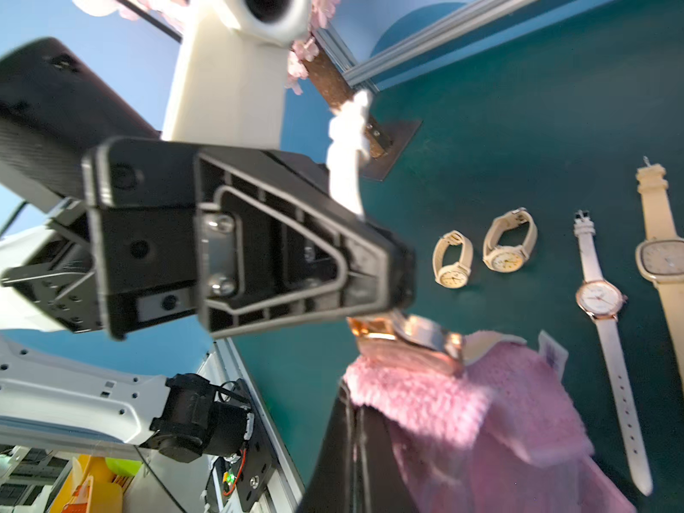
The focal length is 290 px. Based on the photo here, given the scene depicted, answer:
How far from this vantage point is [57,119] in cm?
13.3

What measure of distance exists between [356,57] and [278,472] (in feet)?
2.81

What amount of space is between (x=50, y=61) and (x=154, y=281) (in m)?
0.12

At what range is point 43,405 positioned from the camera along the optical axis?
31.8cm

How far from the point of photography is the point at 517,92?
0.43 m

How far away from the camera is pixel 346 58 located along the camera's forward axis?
0.74 m

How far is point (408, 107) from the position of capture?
25.35 inches

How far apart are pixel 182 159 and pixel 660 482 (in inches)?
12.43

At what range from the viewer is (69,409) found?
1.086 feet

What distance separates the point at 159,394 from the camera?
393 millimetres

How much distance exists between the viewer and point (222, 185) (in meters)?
0.10

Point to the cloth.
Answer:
(471, 399)

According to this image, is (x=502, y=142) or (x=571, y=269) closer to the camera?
(x=571, y=269)

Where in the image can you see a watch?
[409, 337]

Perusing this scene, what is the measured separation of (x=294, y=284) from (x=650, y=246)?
303 millimetres

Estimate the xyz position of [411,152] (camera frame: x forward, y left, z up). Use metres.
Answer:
(0.546, -0.136, 0.190)

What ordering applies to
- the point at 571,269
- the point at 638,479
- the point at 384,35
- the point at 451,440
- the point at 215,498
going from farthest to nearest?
the point at 384,35 → the point at 215,498 → the point at 571,269 → the point at 638,479 → the point at 451,440

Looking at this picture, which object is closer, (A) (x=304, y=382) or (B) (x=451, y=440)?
(B) (x=451, y=440)

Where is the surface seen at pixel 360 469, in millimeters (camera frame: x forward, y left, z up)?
(68, -4, -45)
